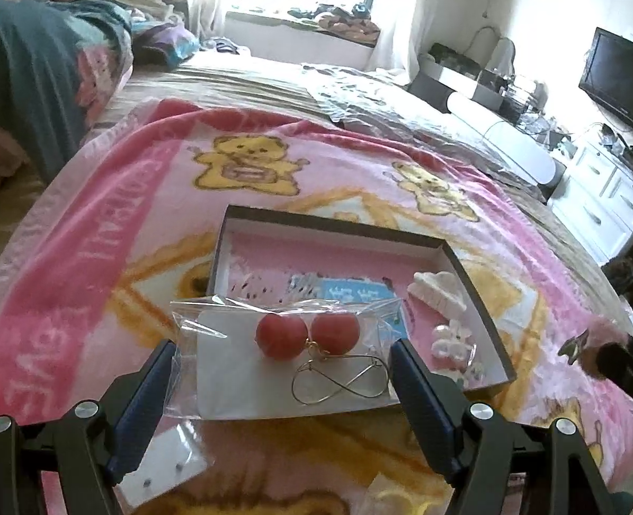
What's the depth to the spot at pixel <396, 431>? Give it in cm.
24.4 cm.
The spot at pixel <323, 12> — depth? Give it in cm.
223.5 cm.
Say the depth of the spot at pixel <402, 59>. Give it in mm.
2338 mm.
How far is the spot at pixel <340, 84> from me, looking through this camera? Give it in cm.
127.4 cm.
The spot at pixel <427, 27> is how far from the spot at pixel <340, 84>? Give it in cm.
184.2 cm.
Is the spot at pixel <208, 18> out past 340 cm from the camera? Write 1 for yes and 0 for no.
0
